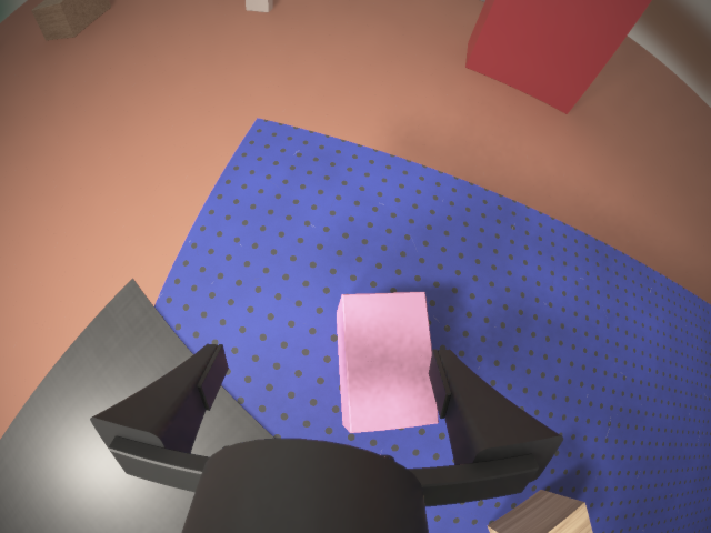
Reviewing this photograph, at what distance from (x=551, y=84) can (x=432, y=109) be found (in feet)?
2.183

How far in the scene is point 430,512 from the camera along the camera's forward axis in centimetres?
19.3

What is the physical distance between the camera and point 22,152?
916 mm

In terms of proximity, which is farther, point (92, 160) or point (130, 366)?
point (92, 160)

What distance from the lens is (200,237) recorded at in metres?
0.247

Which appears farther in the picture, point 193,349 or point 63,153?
point 63,153

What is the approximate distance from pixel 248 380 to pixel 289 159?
185 mm

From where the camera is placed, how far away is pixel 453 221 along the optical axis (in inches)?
11.03

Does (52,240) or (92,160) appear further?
(92,160)

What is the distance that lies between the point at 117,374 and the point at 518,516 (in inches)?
12.39

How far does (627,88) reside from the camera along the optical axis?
5.563 ft

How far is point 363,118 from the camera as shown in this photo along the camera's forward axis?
1.121 meters

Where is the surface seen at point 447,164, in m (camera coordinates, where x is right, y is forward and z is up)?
(0.311, 1.088, 0.345)

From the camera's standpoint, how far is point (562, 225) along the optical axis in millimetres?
298

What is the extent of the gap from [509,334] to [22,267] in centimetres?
136.5

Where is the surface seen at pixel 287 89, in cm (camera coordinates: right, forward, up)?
(-25.7, 113.9, 66.7)

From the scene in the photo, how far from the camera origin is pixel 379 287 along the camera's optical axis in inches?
9.86
